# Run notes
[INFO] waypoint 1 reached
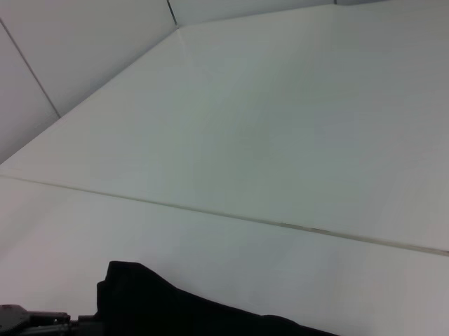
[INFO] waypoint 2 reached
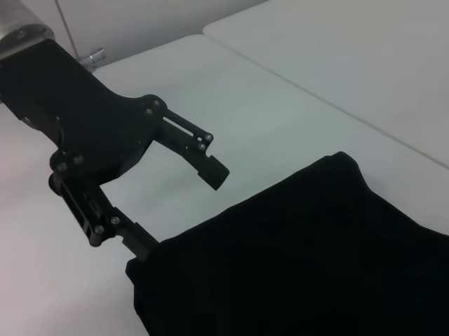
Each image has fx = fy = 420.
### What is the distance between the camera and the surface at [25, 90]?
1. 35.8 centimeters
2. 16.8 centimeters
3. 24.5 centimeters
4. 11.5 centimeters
3.

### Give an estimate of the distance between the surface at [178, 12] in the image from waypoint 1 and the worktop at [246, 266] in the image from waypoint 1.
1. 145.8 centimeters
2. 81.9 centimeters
2.

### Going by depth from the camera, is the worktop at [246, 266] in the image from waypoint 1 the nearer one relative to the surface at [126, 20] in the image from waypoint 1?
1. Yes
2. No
1.

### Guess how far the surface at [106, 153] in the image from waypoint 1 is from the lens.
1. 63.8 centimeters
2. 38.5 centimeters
1.

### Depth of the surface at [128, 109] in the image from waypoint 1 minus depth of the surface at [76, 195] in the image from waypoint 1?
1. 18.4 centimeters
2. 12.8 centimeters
1.

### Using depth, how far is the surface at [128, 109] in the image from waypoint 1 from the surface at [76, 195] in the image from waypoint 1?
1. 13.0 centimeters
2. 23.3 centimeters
2.

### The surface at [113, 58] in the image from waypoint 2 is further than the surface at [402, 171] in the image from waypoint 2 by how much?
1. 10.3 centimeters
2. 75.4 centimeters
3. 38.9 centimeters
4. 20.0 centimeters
3.

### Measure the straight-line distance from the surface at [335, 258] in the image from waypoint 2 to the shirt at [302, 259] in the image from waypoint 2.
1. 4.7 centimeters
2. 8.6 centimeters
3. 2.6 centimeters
3.

